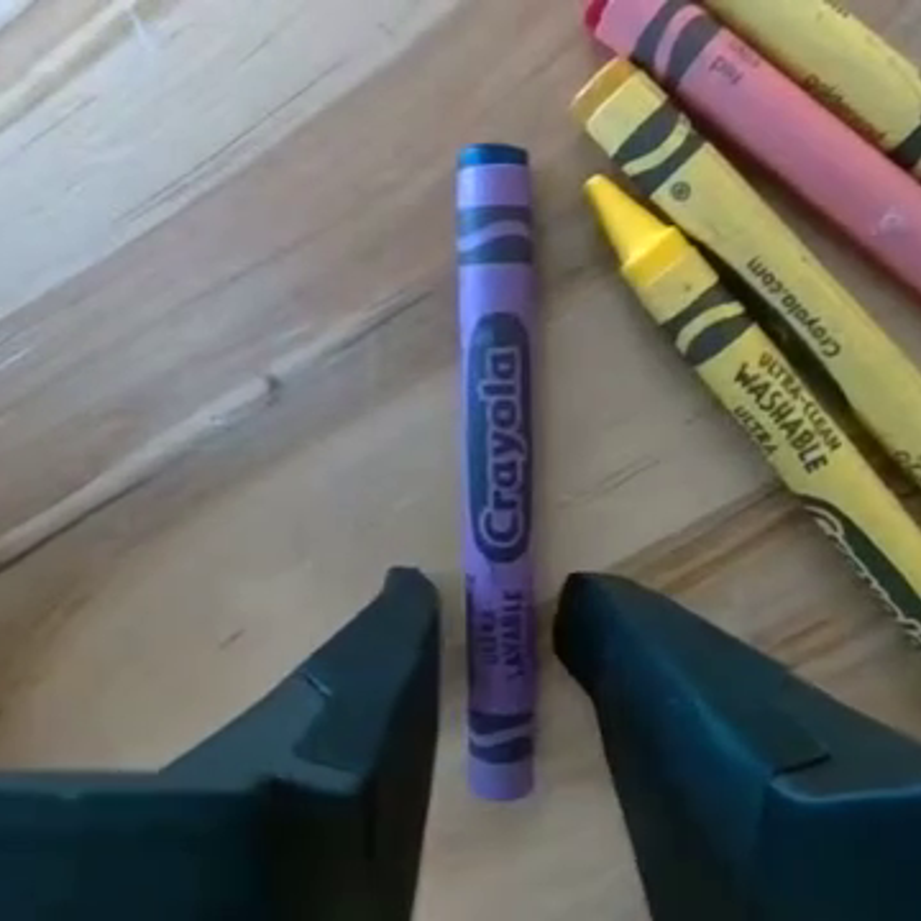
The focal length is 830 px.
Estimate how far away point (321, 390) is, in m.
0.100
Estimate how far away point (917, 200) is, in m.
0.084
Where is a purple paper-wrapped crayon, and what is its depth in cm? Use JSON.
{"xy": [497, 461], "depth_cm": 9.4}
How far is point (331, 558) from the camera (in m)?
0.103
